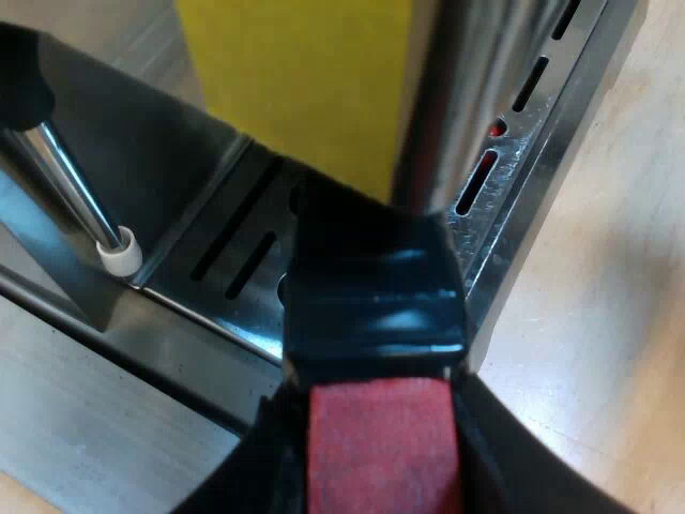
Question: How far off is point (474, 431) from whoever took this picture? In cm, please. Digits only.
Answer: 9.1

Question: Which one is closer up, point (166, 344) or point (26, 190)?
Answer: point (26, 190)

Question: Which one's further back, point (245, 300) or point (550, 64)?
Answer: point (550, 64)

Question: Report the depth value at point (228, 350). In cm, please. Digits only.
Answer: 24.6

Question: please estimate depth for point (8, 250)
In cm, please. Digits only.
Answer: 23.7

